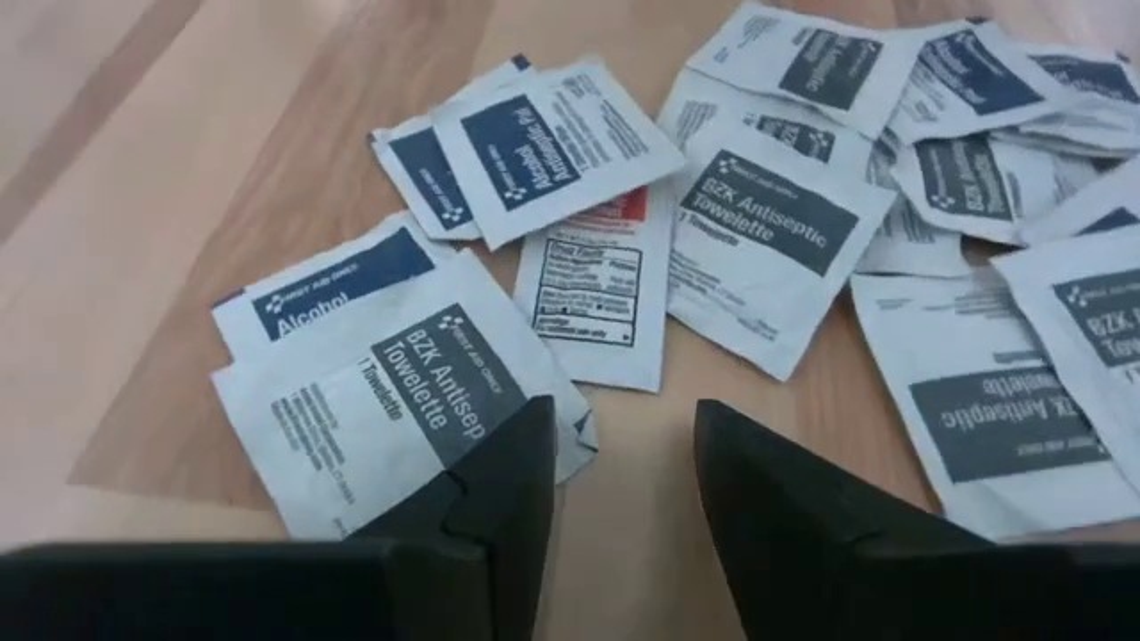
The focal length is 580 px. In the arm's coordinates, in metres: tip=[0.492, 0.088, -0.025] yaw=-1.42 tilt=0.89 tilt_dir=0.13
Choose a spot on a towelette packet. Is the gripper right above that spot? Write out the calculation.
Towelette packet: at (396, 413)
Spot straight below the gripper: (626, 420)
Gap right in the image ≈ -0.043 m
Gap up in the image ≈ -0.002 m
Image right, in the arm's axes = (cos(yaw), sin(yaw)) = (cos(-1.42), sin(-1.42)) = (0.150, -0.989)
Image up, in the arm's axes = (-sin(yaw), cos(yaw)) = (0.989, 0.150)
Move = gap right · image right + gap up · image up = -0.043 · (0.150, -0.989) + (-0.002) · (0.989, 0.150) = (-0.008, 0.042) m
Target = tip + move = (0.492, 0.088) + (-0.008, 0.042) = (0.484, 0.130) m
Length of the move = √((-0.008)² + 0.042²) = 0.043 m
Lined up (within 0.02 m)? 0.043 ≥ 0.02, so no
